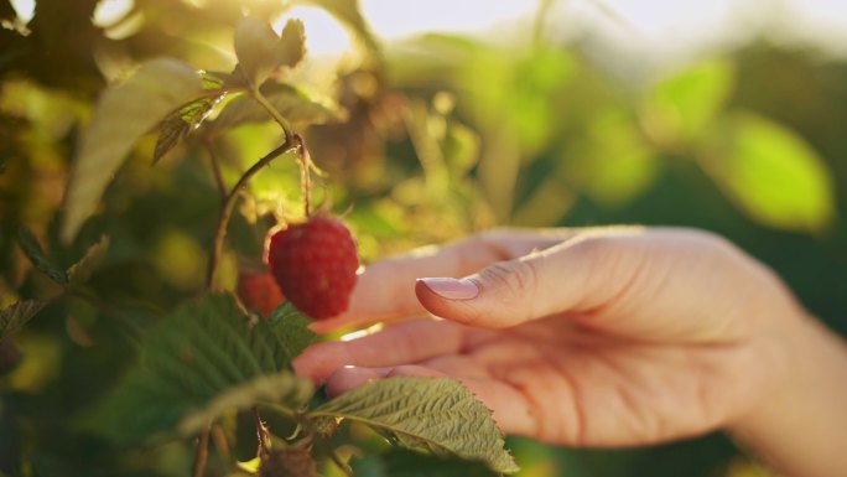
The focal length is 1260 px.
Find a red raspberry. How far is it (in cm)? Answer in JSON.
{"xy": [315, 265], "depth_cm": 31.5}
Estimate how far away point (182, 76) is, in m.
0.252
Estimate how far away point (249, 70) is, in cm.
27.1
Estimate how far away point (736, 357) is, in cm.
47.2
